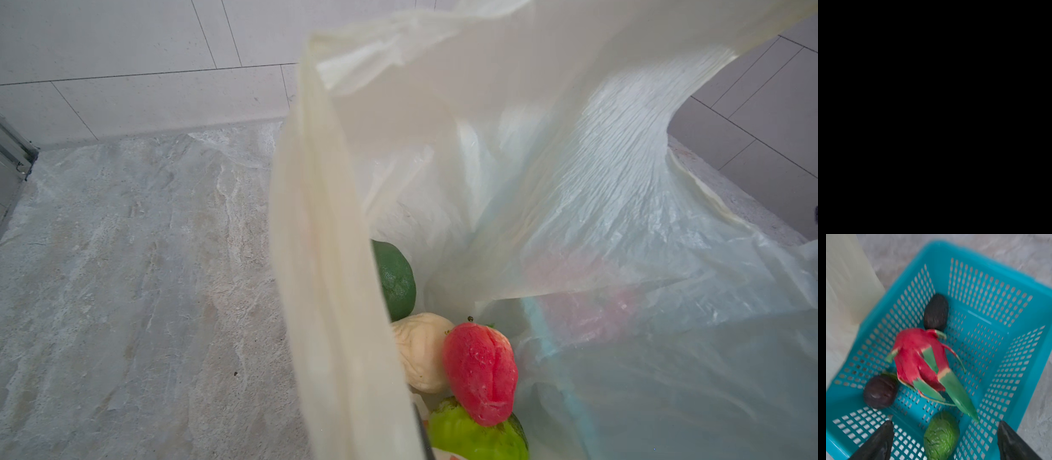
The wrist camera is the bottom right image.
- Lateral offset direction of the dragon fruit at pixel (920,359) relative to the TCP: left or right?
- left
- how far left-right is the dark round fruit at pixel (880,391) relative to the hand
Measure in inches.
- left 4.7 inches
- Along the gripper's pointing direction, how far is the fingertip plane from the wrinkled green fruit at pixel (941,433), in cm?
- about 6.5 centimetres
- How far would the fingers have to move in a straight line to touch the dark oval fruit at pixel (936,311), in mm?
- about 203 millimetres
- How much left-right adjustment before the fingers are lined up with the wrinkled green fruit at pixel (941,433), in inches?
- left 0.4 inches
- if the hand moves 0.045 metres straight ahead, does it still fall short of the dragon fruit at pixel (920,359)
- yes
